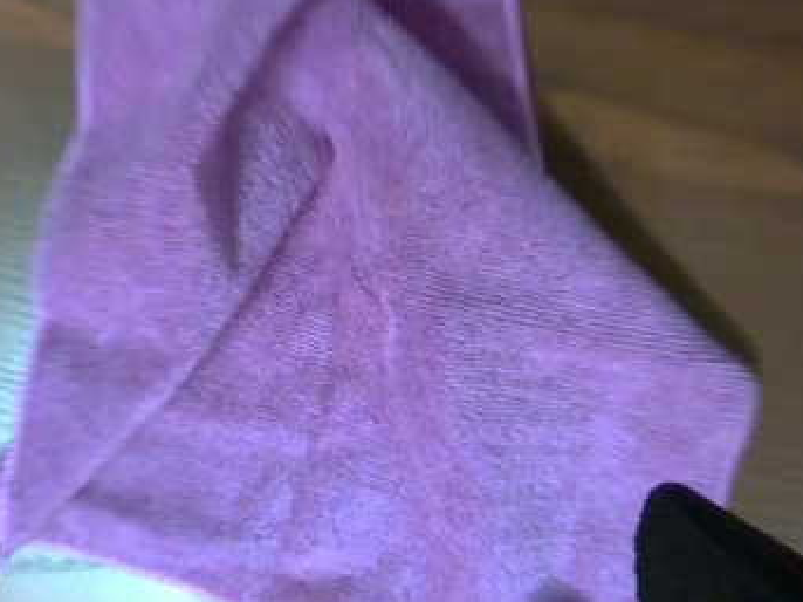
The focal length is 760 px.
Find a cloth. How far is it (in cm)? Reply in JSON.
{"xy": [373, 394], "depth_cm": 25.4}
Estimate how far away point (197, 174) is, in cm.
20.7
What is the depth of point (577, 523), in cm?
24.8
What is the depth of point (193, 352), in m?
0.233
